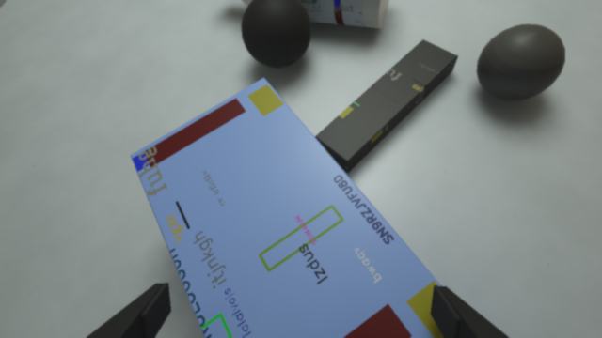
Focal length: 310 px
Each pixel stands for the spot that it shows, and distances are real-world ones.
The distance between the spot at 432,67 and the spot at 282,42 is 13 cm.
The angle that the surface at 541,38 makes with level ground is 11°.
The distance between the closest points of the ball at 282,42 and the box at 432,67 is 7 cm.
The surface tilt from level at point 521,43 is 24°.
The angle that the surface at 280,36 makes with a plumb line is 28°.
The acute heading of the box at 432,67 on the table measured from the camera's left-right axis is 44°.
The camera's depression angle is 60°.
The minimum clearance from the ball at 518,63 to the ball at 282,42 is 15 cm.
